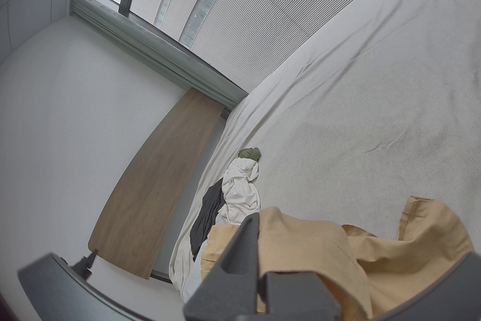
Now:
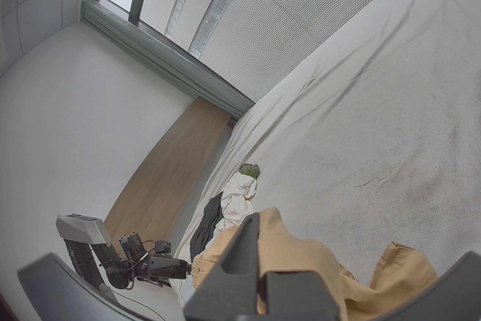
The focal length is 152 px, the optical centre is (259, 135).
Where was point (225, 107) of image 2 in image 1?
[218, 98]
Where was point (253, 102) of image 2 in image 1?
[247, 92]
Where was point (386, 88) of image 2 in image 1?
[384, 65]
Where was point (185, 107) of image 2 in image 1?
[178, 98]
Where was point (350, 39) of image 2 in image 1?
[345, 26]
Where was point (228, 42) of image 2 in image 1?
[221, 32]
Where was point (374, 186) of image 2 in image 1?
[383, 148]
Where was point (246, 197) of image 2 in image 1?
[249, 180]
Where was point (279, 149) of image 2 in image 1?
[280, 130]
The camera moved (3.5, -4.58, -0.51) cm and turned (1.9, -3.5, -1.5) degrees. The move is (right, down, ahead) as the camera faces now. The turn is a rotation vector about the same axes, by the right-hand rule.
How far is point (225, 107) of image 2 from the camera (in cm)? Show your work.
Same point in image 1: (218, 98)
Lens distortion: small
Without the rotation = (218, 98) rotated by (-1.9, 3.5, 1.5) degrees = (229, 103)
Parallax in x = 229 − 225 = 4 px, too small to triangulate
Depth ≈ 144.8 cm
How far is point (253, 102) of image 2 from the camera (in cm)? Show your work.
Same point in image 1: (247, 92)
Lens distortion: small
Without the rotation = (247, 92) rotated by (-1.9, 3.5, 1.5) degrees = (257, 97)
Parallax in y = 97 − 102 = -5 px, too small to triangulate
Depth ≈ 145.5 cm
